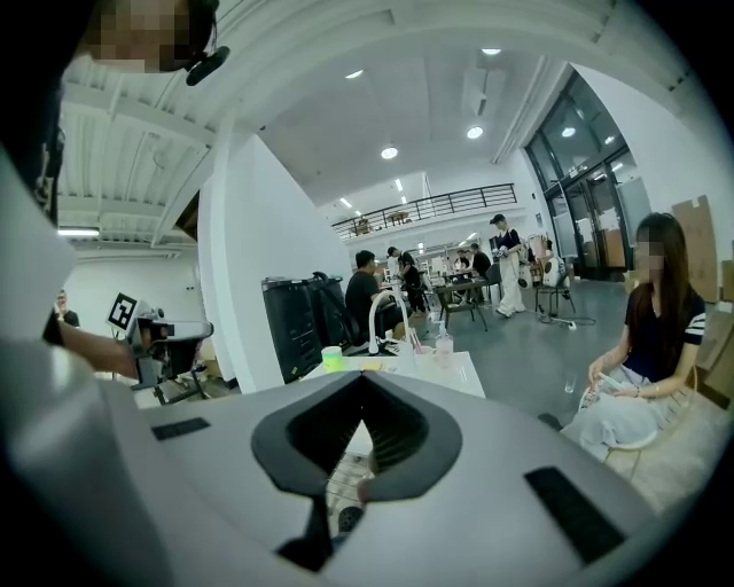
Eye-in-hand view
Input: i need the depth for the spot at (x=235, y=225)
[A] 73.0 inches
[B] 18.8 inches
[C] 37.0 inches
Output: [C] 37.0 inches
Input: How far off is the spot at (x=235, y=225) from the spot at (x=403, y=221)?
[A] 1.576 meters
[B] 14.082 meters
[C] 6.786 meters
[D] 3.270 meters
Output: [C] 6.786 meters
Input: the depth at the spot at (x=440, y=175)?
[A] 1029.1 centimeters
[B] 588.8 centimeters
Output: [B] 588.8 centimeters
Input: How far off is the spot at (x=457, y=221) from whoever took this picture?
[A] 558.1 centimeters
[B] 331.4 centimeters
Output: [A] 558.1 centimeters
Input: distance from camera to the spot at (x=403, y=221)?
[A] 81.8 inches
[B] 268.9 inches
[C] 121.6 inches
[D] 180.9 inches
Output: [B] 268.9 inches
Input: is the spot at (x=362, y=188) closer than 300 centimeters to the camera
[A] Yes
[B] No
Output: [B] No
